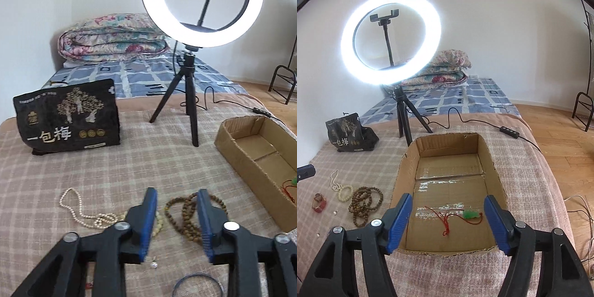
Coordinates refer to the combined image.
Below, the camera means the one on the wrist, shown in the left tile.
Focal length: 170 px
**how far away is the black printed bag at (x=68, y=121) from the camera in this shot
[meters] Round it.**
0.33 m.

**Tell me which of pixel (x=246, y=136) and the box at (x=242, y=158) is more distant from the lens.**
Pixel (x=246, y=136).

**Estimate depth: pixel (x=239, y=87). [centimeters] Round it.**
72 cm.

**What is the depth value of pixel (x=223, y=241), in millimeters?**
66 mm.

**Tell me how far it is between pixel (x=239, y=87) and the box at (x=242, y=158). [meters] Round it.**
0.61 m.

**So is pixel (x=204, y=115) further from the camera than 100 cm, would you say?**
Nope.

